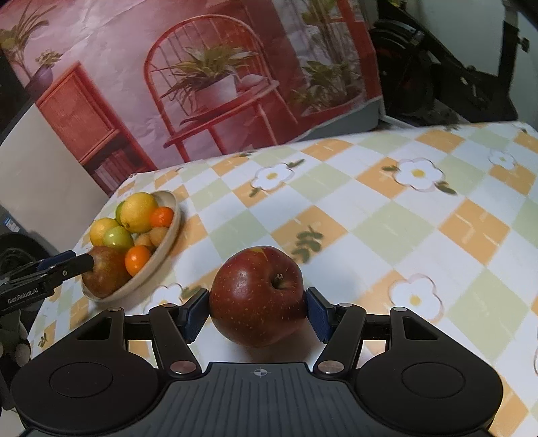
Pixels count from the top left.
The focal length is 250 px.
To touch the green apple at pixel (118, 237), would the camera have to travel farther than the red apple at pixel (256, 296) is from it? Yes.
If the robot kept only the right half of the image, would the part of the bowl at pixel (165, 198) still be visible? No.
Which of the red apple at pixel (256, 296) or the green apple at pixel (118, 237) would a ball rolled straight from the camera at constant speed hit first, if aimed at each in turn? The red apple.
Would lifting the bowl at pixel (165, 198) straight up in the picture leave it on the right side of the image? No.
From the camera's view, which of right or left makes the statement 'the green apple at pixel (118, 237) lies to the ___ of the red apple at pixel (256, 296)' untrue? Right.
